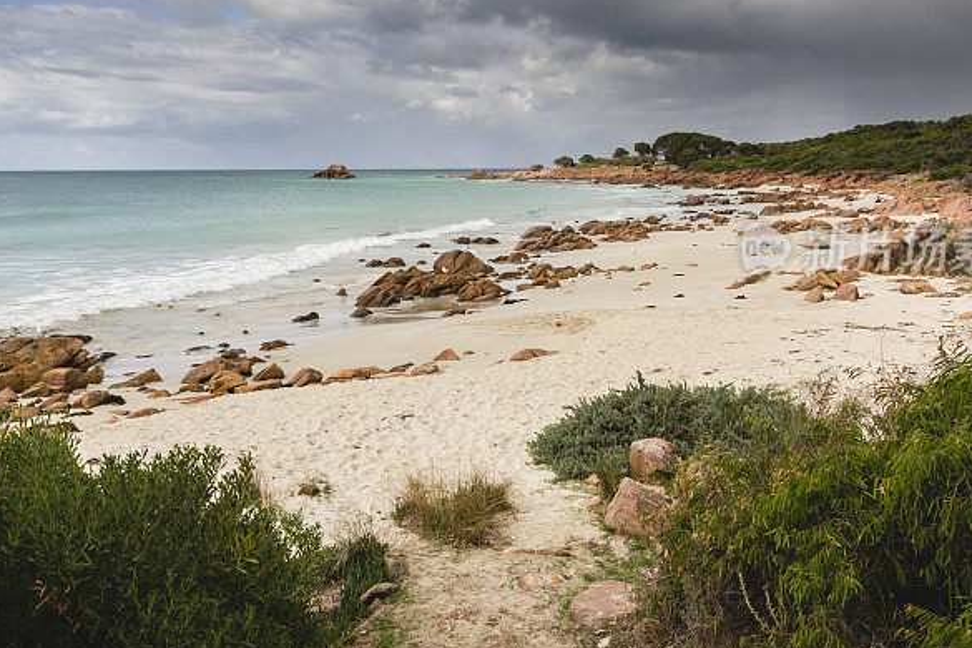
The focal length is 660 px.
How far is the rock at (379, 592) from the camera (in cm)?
484.0
